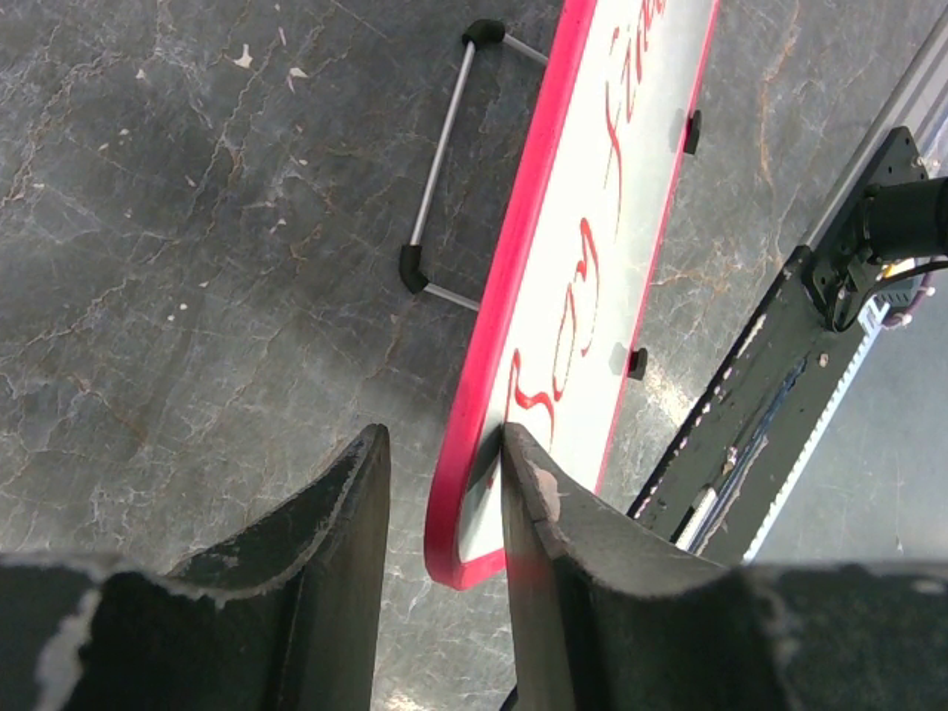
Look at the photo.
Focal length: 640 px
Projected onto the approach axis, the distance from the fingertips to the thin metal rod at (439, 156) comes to 22.2 cm.
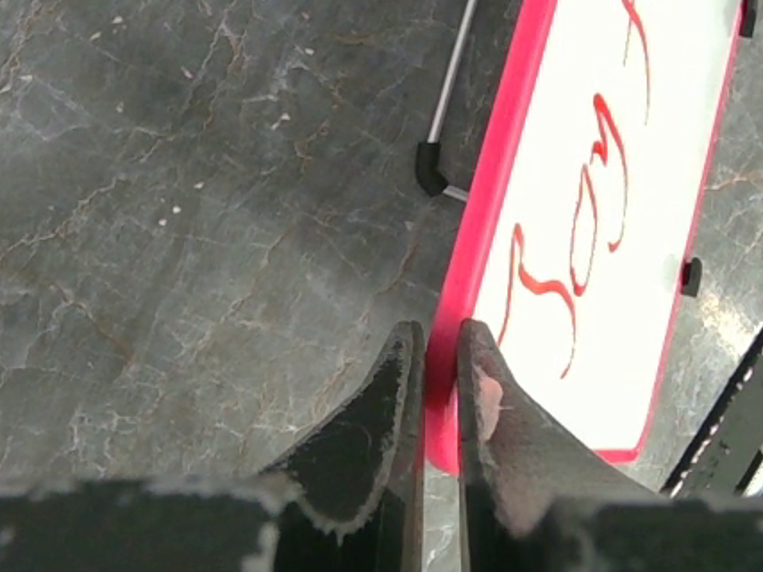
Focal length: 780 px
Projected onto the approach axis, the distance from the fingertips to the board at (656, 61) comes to 13.0 cm.
